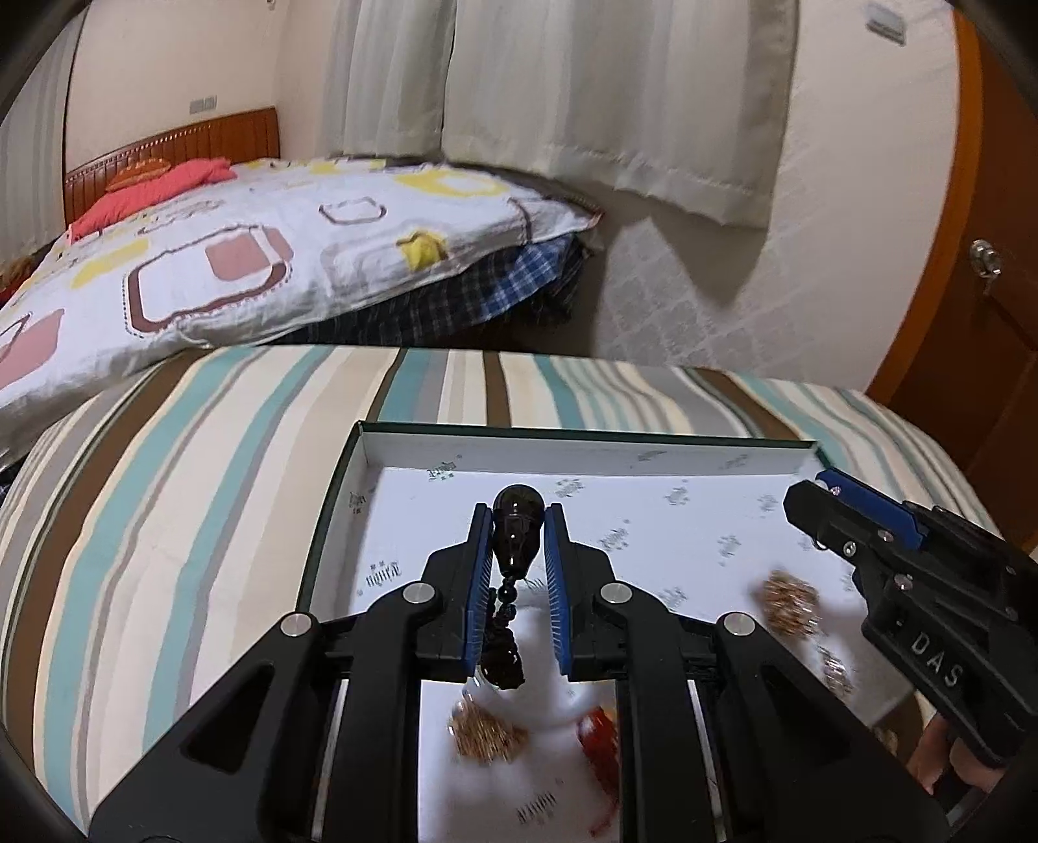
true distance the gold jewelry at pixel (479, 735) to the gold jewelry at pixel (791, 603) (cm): 18.1
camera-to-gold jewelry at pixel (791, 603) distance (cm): 17.3
